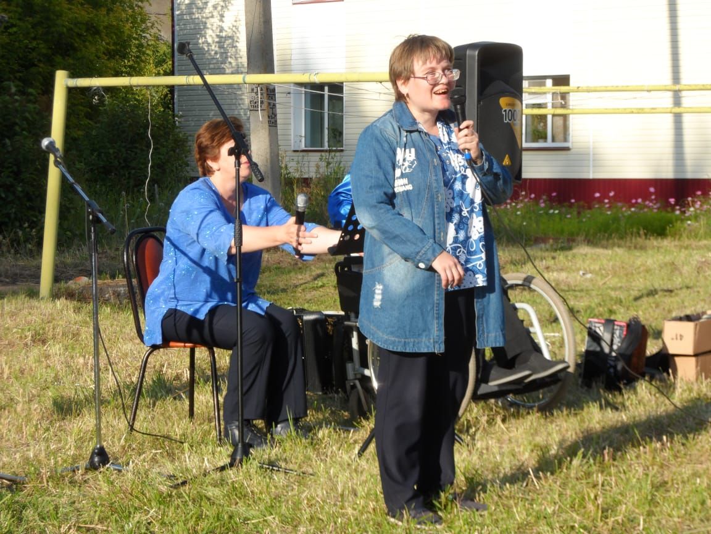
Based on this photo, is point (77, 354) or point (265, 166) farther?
point (265, 166)

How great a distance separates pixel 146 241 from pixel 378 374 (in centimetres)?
310

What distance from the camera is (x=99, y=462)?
7.13 metres

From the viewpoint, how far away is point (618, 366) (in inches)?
377

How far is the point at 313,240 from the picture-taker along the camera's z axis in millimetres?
7475

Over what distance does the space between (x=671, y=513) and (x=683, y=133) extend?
25.4 metres

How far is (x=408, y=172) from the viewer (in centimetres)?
566

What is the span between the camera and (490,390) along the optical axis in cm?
771

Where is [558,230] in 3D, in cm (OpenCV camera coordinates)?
(325, -59, 2633)

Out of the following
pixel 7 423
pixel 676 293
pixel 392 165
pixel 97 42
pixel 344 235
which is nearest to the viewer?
pixel 392 165

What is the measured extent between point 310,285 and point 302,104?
747 inches

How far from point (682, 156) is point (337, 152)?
770 centimetres

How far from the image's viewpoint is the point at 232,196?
842 cm

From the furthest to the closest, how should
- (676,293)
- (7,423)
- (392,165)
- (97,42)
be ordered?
(97,42), (676,293), (7,423), (392,165)

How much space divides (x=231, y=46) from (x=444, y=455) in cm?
3557

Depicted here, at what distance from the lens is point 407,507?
587 centimetres

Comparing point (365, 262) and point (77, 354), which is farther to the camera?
point (77, 354)

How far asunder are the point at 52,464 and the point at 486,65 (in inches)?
119

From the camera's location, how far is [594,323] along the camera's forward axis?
395 inches

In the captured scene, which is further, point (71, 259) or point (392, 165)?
point (71, 259)

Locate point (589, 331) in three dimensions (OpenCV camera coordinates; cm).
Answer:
(141, 39, 990)

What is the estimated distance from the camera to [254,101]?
19642mm

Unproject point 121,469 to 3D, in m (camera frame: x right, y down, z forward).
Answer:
(-1.01, 0.88, 7.12)
